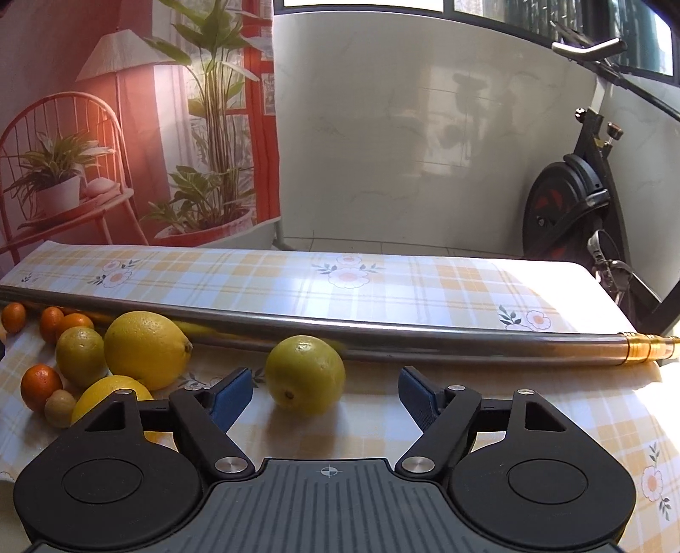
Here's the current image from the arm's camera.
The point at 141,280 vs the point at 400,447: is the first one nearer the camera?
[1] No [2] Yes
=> [1] No
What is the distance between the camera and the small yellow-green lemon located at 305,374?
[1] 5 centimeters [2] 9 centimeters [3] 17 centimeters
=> [3] 17 centimeters
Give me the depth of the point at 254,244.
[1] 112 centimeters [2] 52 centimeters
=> [1] 112 centimeters
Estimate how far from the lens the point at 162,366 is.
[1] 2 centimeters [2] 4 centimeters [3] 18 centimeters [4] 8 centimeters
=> [3] 18 centimeters
